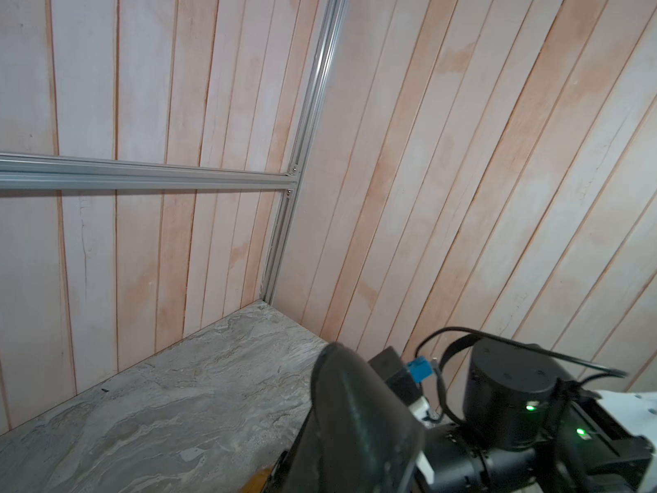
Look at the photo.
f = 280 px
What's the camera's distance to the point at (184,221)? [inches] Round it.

21 in

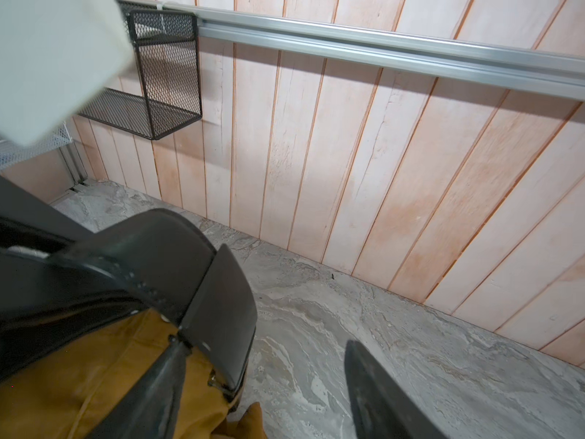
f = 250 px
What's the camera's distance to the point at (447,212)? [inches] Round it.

16 in

